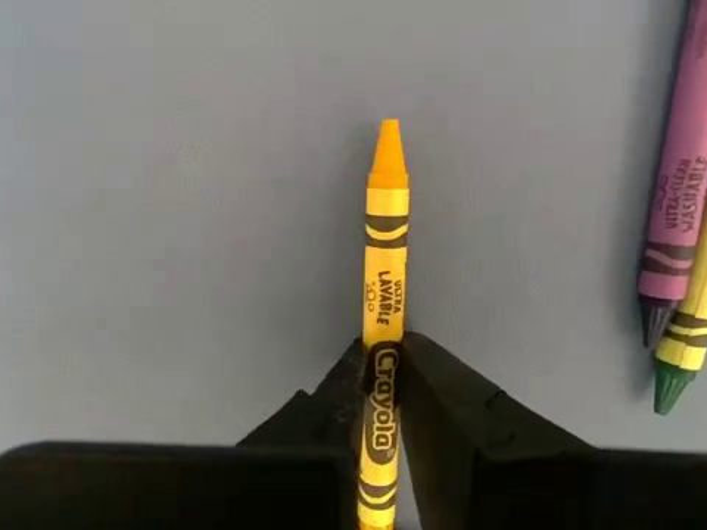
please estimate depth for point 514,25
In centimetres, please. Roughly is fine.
around 9 centimeters
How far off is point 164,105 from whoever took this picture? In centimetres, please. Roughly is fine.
around 9 centimeters
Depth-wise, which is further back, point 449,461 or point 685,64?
point 685,64
